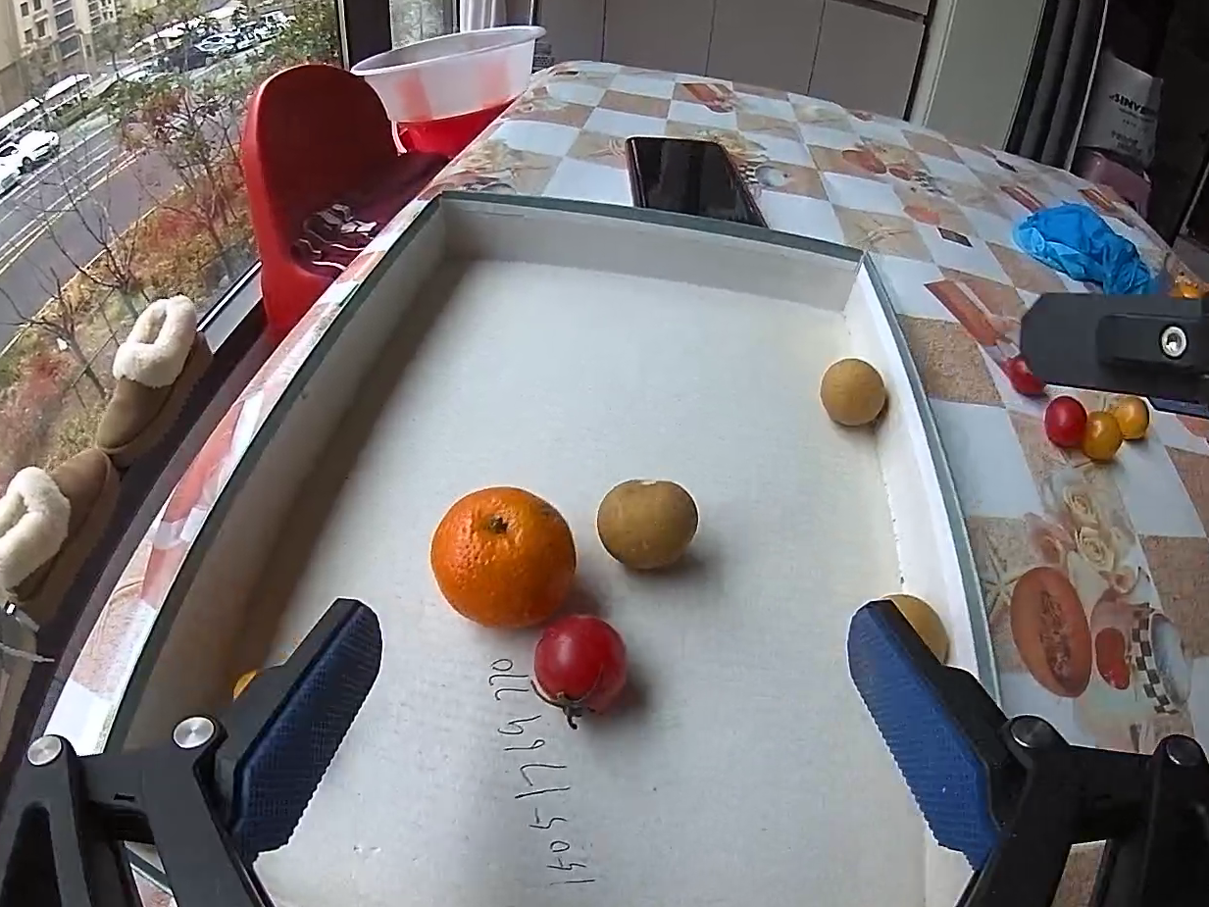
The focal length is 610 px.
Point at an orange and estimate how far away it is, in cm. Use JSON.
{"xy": [502, 554], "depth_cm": 14.2}
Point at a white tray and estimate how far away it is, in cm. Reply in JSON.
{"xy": [562, 351], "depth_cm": 24.3}
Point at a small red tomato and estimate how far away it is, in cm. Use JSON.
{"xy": [579, 661], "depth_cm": 13.0}
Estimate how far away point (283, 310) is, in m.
0.815
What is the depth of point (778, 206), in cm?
37.1
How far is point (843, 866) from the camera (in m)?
0.117
